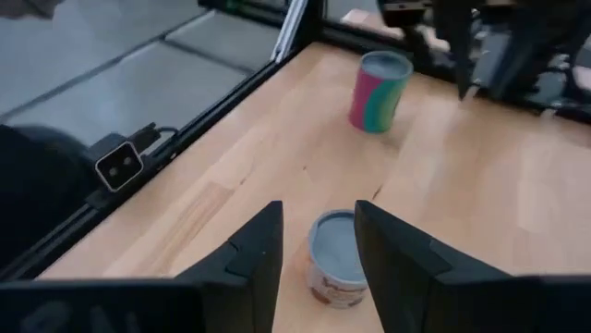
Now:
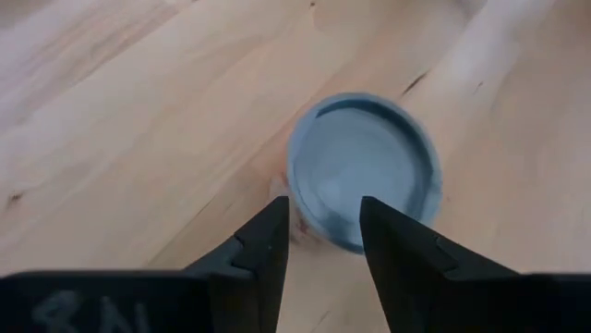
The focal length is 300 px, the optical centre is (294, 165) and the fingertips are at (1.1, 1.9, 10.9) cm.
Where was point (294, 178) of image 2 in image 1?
[315, 255]
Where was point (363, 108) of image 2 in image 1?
[345, 216]
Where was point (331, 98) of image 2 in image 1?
[325, 214]
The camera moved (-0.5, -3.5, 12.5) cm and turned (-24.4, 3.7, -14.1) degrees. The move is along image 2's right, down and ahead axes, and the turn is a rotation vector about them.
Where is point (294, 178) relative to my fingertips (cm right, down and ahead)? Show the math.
Same point in image 1: (315, 255)
Lens distortion: small
Corrected for the turn = (315, 255) rotated by (24.4, -3.7, 14.1) degrees = (289, 126)
Disparity in y = 126 - 178 = -52 px
Pixels from centre = 126 - 165 = -39 px
Depth = (focal length · move down - pixels from centre · move ahead) / disparity = (300 · (-3.5) - (-39) · 12.5) / (-52) = (-1050 - (-487.5)) / (-52) = -562.5 / (-52) = 10.8 cm
Right of the camera = (x - centre x) · depth / focal length = (294 - 294) · 10.8 / 300 = 0.0 cm
Down from the camera = (y - centre y) · depth / focal length = (178 - 165) · 10.8 / 300 = 0.5 cm
From the fingertips = (right, down, depth) - fingertips = (0.0, 0.5, 10.8) - (1.1, 1.9, 10.9) = (-1.1, -1.4, -0.1) cm
If I closed now, would that point be between the fingertips? maybe
